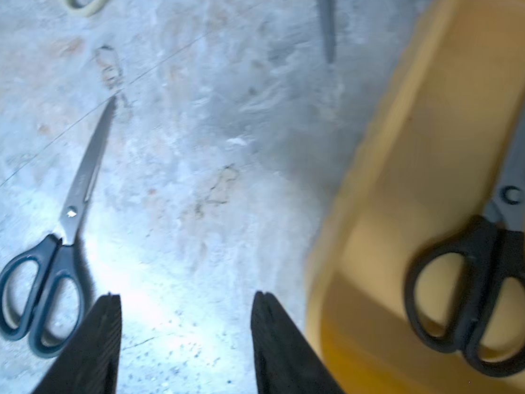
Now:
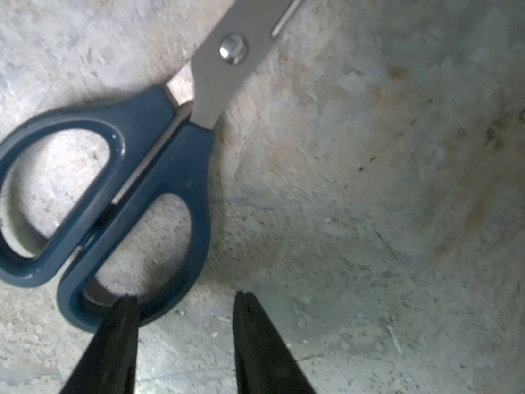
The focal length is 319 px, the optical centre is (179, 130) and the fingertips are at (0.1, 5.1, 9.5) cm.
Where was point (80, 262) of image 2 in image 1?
[33, 321]
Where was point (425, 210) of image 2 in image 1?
[180, 250]
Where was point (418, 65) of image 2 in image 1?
[159, 187]
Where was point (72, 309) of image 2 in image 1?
[36, 346]
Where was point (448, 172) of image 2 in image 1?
[185, 231]
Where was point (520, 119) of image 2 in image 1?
[207, 201]
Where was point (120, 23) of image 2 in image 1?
[46, 192]
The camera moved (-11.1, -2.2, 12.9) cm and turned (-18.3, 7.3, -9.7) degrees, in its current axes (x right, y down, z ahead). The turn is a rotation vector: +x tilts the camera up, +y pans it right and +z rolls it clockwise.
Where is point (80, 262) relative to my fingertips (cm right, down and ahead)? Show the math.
Match in image 1: (33, 321)
Lens distortion: small, but non-square pixels can throw off triangulation
Depth by eye ≈ 9.6 cm
Right of the camera ≈ -3.0 cm
Down from the camera ≈ 3.7 cm
Offset = (right, down, depth) - fingertips = (-3.0, 3.7, 9.6) - (0.1, 5.1, 9.5) = (-3.1, -1.4, 0.1) cm
Is that point where the fingertips would close? maybe
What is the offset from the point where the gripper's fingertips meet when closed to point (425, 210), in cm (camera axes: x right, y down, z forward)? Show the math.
Match in image 1: (180, 250)
Lens distortion: small
Without the rotation = (180, 250) rotated by (18.3, -7.3, 9.7) degrees = (129, 139)
Disparity in x = 129 - 425 = -296 px
Pixels from centre = 129 - 179 = -50 px
Depth = (focal length × move right - pixels from centre × move ahead) / disparity = (319 × (-11.1) - (-50) × 12.9) / (-296) = (-3540.9 - (-645)) / (-296) = -2895.9 / (-296) = 9.8 cm
Right of the camera ≈ 7.6 cm
Down from the camera ≈ 2.3 cm
Offset = (right, down, depth) - fingertips = (7.6, 2.3, 9.8) - (0.1, 5.1, 9.5) = (7.5, -2.8, 0.3) cm
Is that point where the fingertips would close? no
